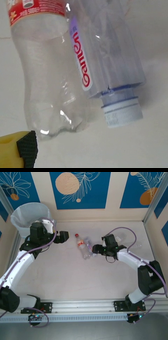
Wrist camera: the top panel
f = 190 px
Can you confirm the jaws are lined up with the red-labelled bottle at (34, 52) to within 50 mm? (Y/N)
N.
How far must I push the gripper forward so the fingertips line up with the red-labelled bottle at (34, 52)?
0.12 m.
